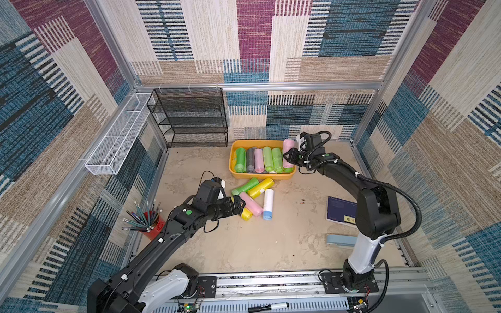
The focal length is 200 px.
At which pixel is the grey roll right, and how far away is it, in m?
(250, 151), 1.079 m
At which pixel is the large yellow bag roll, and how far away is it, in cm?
(234, 153), 111.3 cm
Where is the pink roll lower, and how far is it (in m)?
(259, 163), 1.037 m
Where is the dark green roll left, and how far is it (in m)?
(240, 152), 1.087 m
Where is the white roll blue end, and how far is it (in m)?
(267, 215), 0.896 m
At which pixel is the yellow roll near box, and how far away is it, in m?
(266, 183), 1.004 m
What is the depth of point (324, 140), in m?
0.742
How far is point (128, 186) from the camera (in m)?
0.905
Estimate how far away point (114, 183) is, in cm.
81.5
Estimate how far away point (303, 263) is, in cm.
80.6
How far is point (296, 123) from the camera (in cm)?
117.4
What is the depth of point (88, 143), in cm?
68.5
